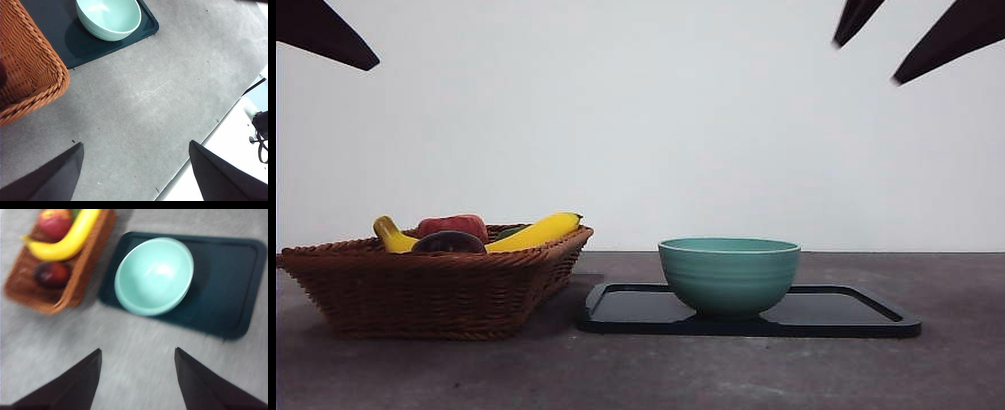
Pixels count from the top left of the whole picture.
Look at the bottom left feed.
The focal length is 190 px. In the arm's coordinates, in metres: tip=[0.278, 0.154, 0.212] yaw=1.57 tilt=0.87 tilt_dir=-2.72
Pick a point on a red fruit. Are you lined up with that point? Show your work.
Red fruit: pixel (55, 221)
Spot straight below the gripper: (191, 374)
Gap right in the picture ≈ -0.233 m
Gap up in the picture ≈ 0.301 m
Picture right, in the arm's axes = (cos(yaw), sin(yaw)) = (cos(1.57), sin(1.57)) = (0.001, 1.000)
Picture up, in the arm's axes = (-sin(yaw), cos(yaw)) = (-1.000, 0.001)
Move = gap right * picture right + gap up * picture up = -0.233 * (0.001, 1.000) + 0.301 * (-1.000, 0.001) = (-0.301, -0.233) m
Goal = tip + move = (0.278, 0.154) + (-0.301, -0.233) = (-0.023, -0.079) m
Distance to move = sqrt((-0.301)^2 + (-0.233)^2) = 0.381 m
Lined up (within 0.02 m)? 0.381 >= 0.02, so no
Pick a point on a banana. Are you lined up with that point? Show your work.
Banana: pixel (67, 243)
Spot straight below the gripper: (191, 374)
Gap right in the picture ≈ -0.211 m
Gap up in the picture ≈ 0.255 m
Picture right, in the arm's axes = (cos(yaw), sin(yaw)) = (cos(1.57), sin(1.57)) = (0.001, 1.000)
Picture up, in the arm's axes = (-sin(yaw), cos(yaw)) = (-1.000, 0.001)
Move = gap right * picture right + gap up * picture up = -0.211 * (0.001, 1.000) + 0.255 * (-1.000, 0.001) = (-0.255, -0.211) m
Goal = tip + move = (0.278, 0.154) + (-0.255, -0.211) = (0.023, -0.057) m
Distance to move = sqrt((-0.255)^2 + (-0.211)^2) = 0.331 m
Lined up (within 0.02 m)? 0.331 >= 0.02, so no
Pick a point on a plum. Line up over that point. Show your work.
Plum: pixel (52, 274)
Spot straight below the gripper: (191, 374)
Gap right in the picture ≈ -0.233 m
Gap up in the picture ≈ 0.183 m
Picture right, in the arm's axes = (cos(yaw), sin(yaw)) = (cos(1.57), sin(1.57)) = (0.001, 1.000)
Picture up, in the arm's axes = (-sin(yaw), cos(yaw)) = (-1.000, 0.001)
Move = gap right * picture right + gap up * picture up = -0.233 * (0.001, 1.000) + 0.183 * (-1.000, 0.001) = (-0.183, -0.233) m
Goal = tip + move = (0.278, 0.154) + (-0.183, -0.233) = (0.095, -0.079) m
Distance to move = sqrt((-0.183)^2 + (-0.233)^2) = 0.296 m
Lined up already (within 0.02 m)? 0.296 >= 0.02, so no
